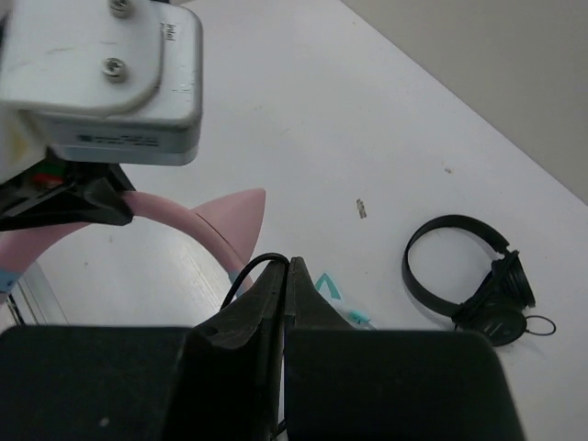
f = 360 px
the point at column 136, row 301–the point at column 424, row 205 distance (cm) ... 41.0
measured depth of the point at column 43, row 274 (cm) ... 43.0
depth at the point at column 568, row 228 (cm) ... 54.3
